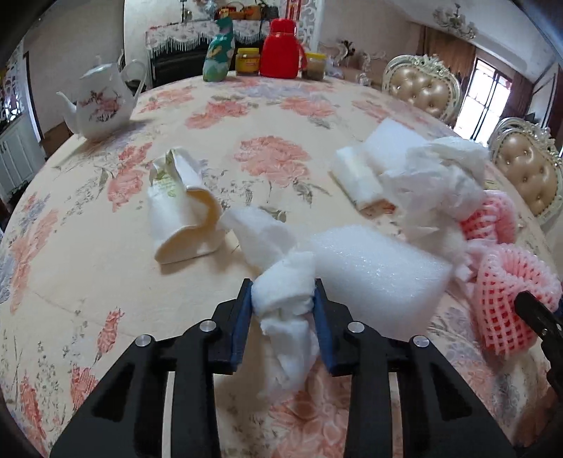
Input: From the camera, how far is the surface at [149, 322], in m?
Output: About 0.11 m from the camera.
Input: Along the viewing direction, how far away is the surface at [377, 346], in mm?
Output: About 65 mm.
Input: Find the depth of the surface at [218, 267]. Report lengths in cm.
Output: Estimated at 14 cm.
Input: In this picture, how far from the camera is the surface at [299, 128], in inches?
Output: Somewhere near 12 in.
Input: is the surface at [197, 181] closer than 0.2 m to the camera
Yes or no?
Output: yes
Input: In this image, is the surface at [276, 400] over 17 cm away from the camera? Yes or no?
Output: no
